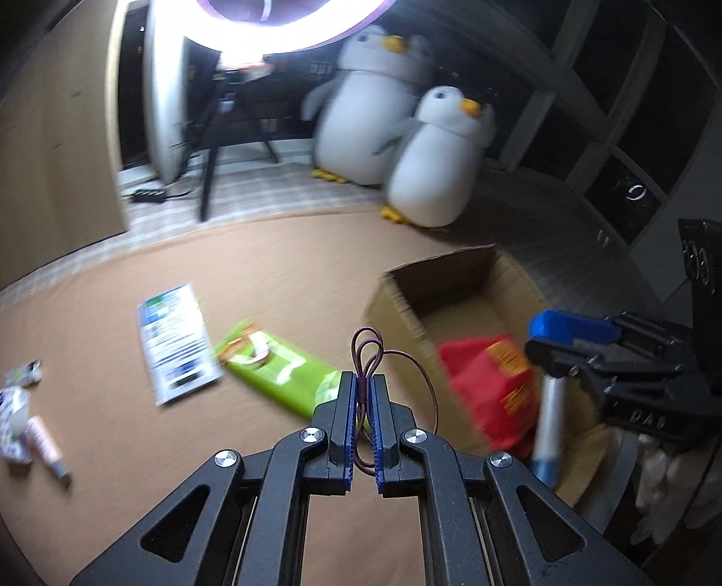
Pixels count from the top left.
farther target (the spot at pixel 446,409, the spot at pixel 579,246): spot at pixel 579,246
farther target (the spot at pixel 574,337, the spot at pixel 182,195): spot at pixel 182,195
farther target (the spot at pixel 301,418, the spot at pixel 413,459): spot at pixel 301,418
depth to the spot at pixel 457,336 (m): 0.278
real distance the spot at pixel 413,459 to the spot at pixel 457,336 (m): 0.223
the spot at pixel 301,418 distance from the spot at pixel 579,246 (m): 0.796
distance between the spot at pixel 182,195 and the spot at pixel 446,409 (m): 0.416
